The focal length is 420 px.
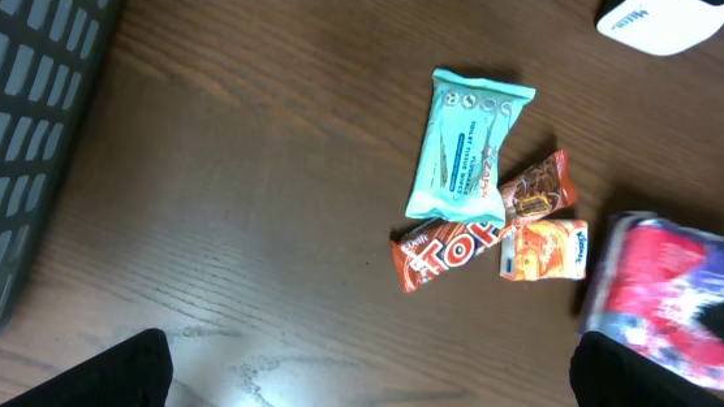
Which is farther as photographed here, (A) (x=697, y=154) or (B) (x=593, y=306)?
(A) (x=697, y=154)

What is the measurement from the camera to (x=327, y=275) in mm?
371

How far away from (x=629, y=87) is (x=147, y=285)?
47.7 cm

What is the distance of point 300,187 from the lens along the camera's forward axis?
0.36m

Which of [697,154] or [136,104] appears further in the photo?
[697,154]

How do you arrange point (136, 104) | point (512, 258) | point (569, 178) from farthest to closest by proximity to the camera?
point (569, 178) → point (512, 258) → point (136, 104)

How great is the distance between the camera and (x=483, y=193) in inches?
13.64

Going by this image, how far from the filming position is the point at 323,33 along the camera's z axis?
1.174 feet

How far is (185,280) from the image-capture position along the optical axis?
35.2cm

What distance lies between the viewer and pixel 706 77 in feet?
1.38

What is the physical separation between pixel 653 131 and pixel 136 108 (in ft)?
1.56

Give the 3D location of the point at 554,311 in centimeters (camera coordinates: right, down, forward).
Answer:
(18.8, 10.6, 40.8)

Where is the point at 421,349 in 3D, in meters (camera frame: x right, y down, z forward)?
(0.055, 0.135, 0.389)

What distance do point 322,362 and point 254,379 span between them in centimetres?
6.0

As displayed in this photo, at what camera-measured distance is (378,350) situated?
1.254 ft

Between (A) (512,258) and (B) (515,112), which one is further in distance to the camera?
(A) (512,258)

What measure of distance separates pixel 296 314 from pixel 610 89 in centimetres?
36.4

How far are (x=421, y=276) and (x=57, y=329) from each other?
0.30 meters

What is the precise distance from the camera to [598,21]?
39.2 centimetres

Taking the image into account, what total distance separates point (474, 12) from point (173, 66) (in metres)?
0.26

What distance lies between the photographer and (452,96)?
1.144 ft

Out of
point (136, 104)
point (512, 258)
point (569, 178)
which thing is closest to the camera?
point (136, 104)

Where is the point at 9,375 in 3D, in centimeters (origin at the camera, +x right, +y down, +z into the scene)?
(-27.9, 13.6, 33.6)
